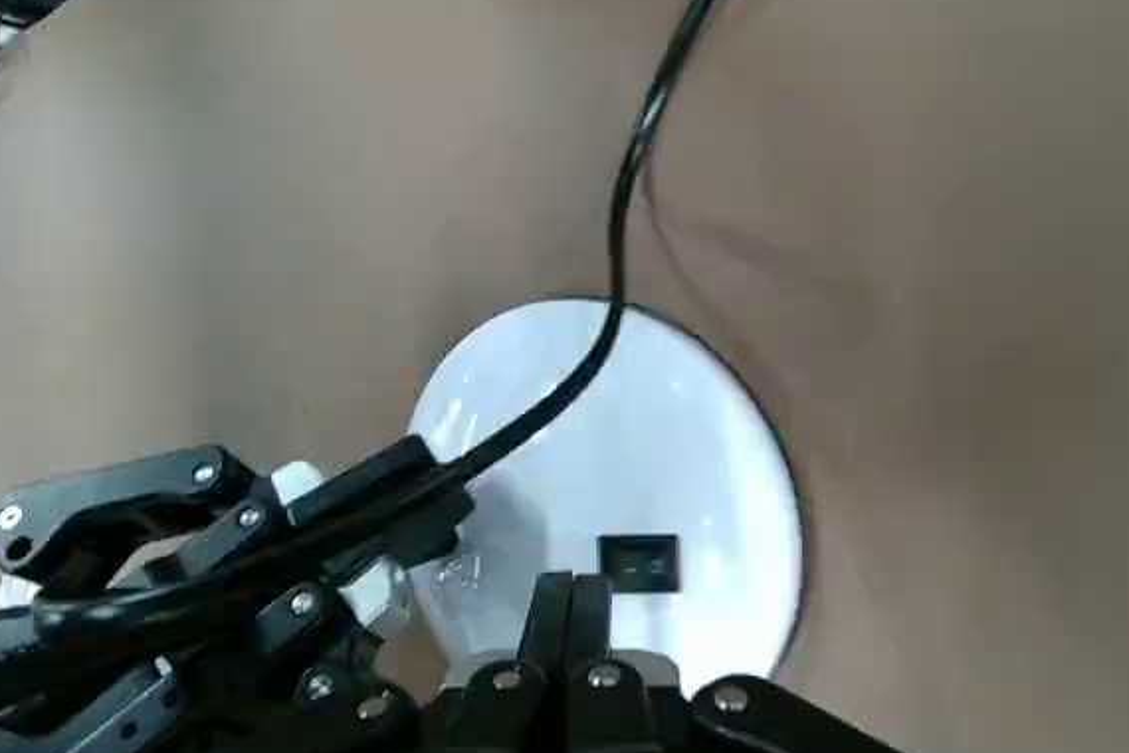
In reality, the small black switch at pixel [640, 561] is 0.6 inches wide.
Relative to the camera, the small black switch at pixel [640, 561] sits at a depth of 8.3 inches.
